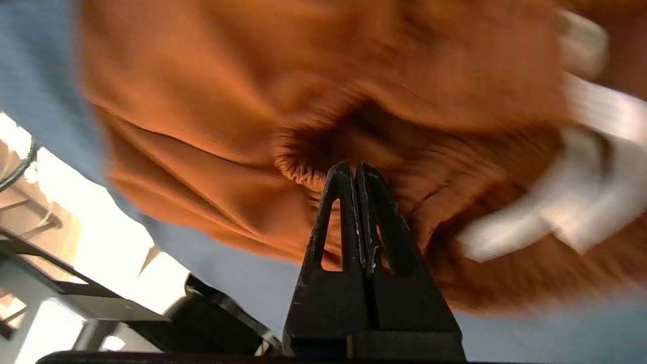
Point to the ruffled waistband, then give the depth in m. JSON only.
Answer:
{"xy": [313, 151], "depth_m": 0.141}

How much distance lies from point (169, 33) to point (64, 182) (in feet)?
4.458

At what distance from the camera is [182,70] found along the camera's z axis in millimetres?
148

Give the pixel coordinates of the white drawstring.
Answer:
(581, 202)

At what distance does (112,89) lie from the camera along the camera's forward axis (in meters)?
0.167

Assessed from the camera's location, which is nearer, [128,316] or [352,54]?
[352,54]

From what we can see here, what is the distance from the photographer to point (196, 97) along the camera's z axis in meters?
0.151

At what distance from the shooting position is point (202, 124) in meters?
0.155

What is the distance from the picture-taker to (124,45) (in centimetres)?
15.2

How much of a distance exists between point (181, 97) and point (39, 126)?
0.161 meters

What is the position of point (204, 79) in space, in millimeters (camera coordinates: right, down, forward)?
(-53, -46, 145)

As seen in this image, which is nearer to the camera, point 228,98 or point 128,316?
point 228,98

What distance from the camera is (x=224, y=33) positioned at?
13.1 cm

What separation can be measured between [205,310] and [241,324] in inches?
2.30

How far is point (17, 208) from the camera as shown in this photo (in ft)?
4.131

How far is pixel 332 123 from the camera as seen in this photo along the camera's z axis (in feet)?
0.431

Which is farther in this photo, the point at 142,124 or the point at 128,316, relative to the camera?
the point at 128,316

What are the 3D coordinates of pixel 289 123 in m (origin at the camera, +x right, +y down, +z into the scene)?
(-0.015, -0.025, 0.137)

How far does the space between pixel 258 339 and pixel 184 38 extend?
46.3 centimetres
